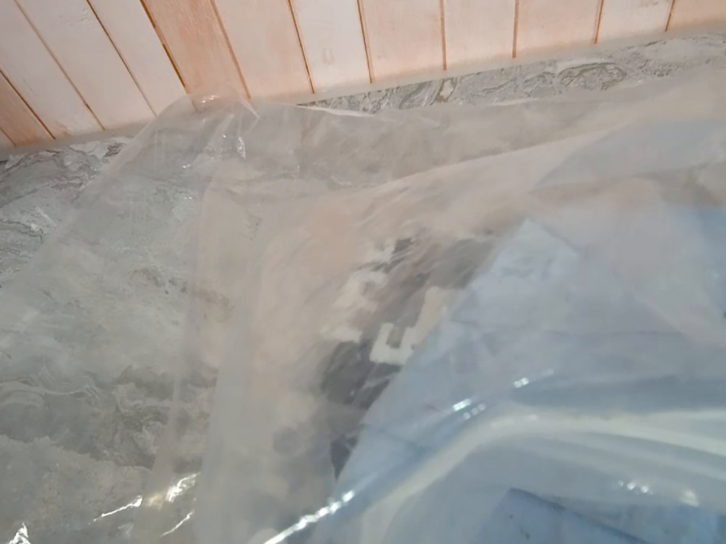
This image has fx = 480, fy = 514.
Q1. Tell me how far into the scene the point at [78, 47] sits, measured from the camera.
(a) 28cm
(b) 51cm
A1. b

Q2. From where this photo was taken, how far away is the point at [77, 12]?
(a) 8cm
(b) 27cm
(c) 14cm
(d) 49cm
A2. d

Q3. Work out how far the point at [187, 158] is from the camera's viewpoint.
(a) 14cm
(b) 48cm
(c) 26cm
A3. b

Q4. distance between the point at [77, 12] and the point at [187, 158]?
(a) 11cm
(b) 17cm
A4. b

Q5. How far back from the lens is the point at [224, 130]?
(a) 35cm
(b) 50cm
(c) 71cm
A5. b

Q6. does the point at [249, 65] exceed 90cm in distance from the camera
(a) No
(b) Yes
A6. a

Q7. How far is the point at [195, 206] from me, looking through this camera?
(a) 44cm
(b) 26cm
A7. a

